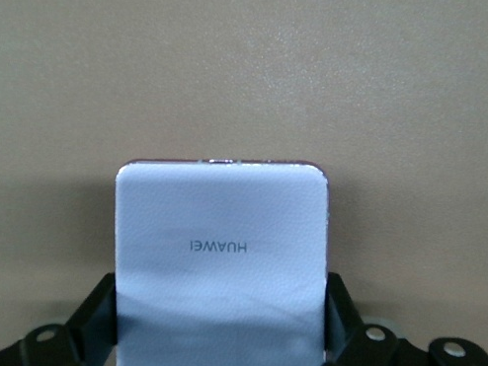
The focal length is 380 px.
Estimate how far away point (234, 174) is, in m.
0.127
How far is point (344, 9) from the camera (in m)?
0.145
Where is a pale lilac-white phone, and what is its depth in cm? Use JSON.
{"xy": [221, 239], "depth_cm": 12.6}
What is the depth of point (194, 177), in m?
0.127
